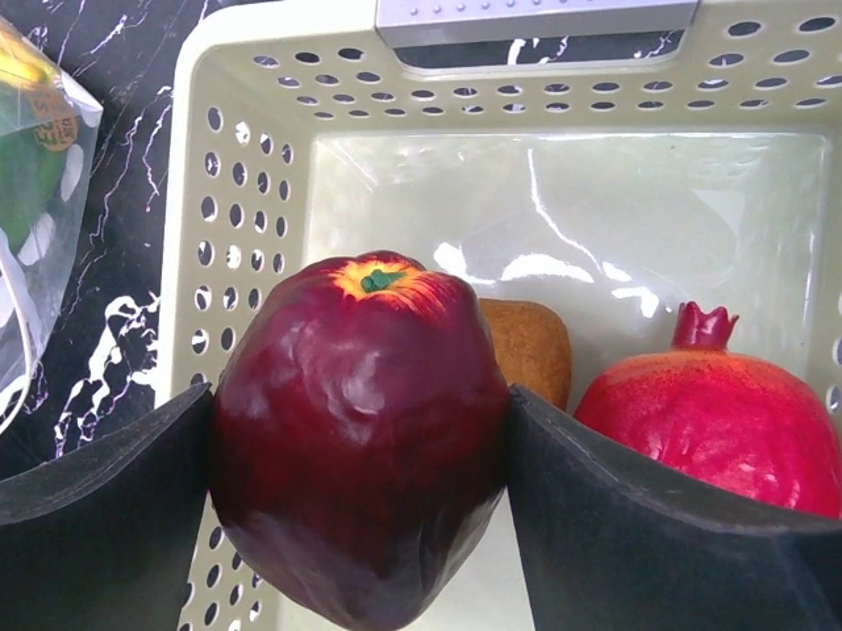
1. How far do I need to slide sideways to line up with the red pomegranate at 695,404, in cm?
right: 9
